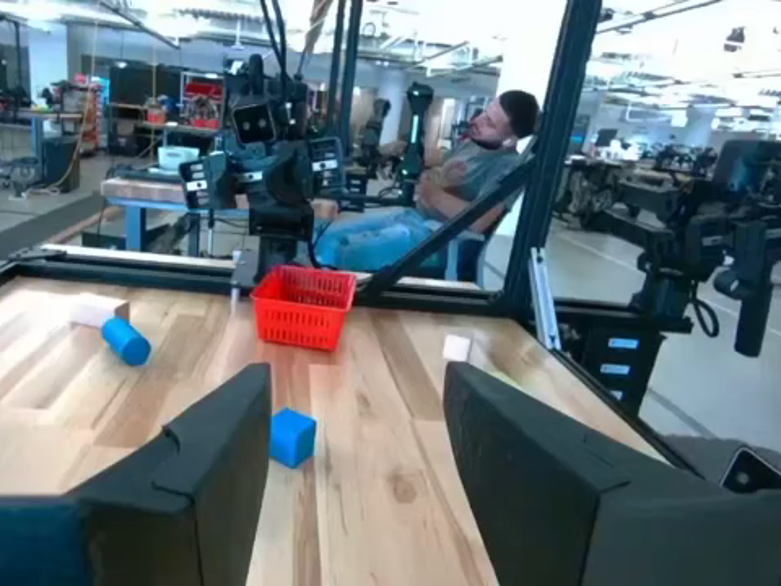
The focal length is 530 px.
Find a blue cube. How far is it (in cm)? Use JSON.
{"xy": [293, 425], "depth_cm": 40.2}
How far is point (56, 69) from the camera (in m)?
4.262
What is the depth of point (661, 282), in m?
0.803
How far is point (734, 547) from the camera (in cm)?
4.2
